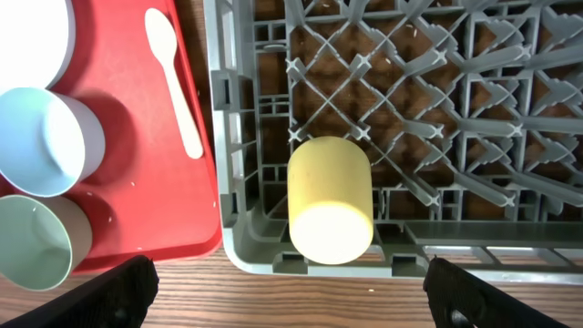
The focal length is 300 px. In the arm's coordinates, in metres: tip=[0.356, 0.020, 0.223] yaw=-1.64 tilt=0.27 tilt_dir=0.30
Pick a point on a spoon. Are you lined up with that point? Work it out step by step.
Spoon: at (160, 32)
Spot straight below the gripper: (305, 186)
Error right in the image ≈ -0.159 m
Error up in the image ≈ 0.131 m
Image right, in the arm's axes = (cos(yaw), sin(yaw)) = (cos(-1.64), sin(-1.64)) = (-0.069, -0.998)
Image up, in the arm's axes = (-sin(yaw), cos(yaw)) = (0.998, -0.069)
Move = error right · image right + error up · image up = -0.159 · (-0.069, -0.998) + 0.131 · (0.998, -0.069) = (0.142, 0.150) m
Target = tip + move = (0.356, 0.020) + (0.142, 0.150) = (0.498, 0.170) m
Distance to move = √(0.142² + 0.150²) = 0.207 m
Lined up (within 0.02 m)? 0.207 ≥ 0.02, so no
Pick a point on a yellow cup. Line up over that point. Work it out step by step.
Yellow cup: at (329, 168)
Spot straight below the gripper: (305, 186)
Error right in the image ≈ 0.016 m
Error up in the image ≈ 0.012 m
Image right, in the arm's axes = (cos(yaw), sin(yaw)) = (cos(-1.64), sin(-1.64)) = (-0.069, -0.998)
Image up, in the arm's axes = (-sin(yaw), cos(yaw)) = (0.998, -0.069)
Move = error right · image right + error up · image up = 0.016 · (-0.069, -0.998) + 0.012 · (0.998, -0.069) = (0.011, -0.017) m
Target = tip + move = (0.356, 0.020) + (0.011, -0.017) = (0.367, 0.003) m
Distance to move = √(0.011² + (-0.017)²) = 0.02025 m
Already lined up (within 0.02 m)? 0.02025 ≥ 0.02, so no
